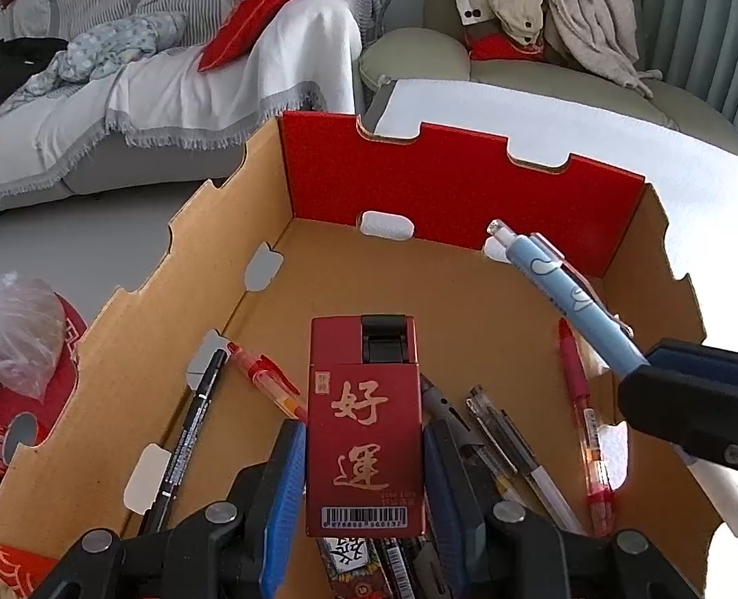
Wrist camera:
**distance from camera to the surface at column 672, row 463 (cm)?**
About 13.1 centimetres

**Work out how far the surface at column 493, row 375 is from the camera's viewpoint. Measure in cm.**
About 22.0 centimetres

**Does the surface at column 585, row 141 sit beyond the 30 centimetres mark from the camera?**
Yes

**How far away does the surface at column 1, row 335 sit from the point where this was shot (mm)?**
About 358 millimetres

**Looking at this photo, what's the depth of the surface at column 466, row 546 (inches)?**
About 2.6 inches

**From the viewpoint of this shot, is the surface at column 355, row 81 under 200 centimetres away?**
Yes

